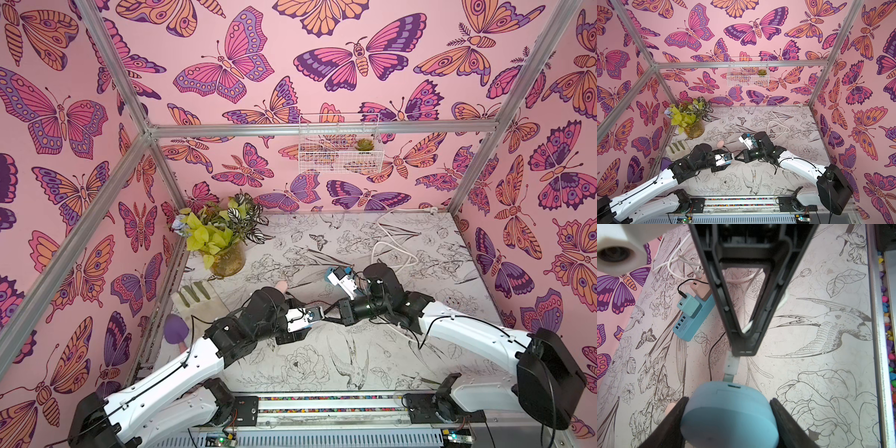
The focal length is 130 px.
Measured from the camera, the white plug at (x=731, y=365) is 3 inches away.
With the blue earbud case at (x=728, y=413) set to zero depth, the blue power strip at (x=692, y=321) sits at 9 inches.
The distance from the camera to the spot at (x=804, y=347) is 10 inches.
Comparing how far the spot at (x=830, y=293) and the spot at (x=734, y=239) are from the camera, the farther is the spot at (x=830, y=293).
